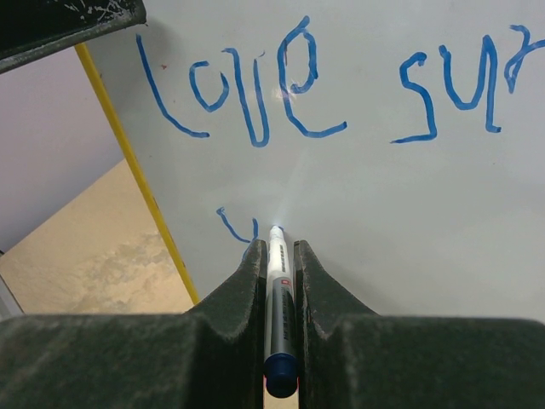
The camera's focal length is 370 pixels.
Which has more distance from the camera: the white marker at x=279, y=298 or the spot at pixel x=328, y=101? the spot at pixel x=328, y=101
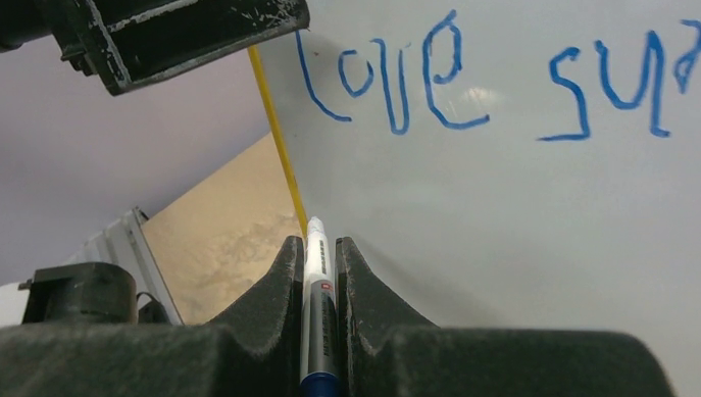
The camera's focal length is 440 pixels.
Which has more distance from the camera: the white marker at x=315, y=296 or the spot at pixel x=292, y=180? the spot at pixel x=292, y=180
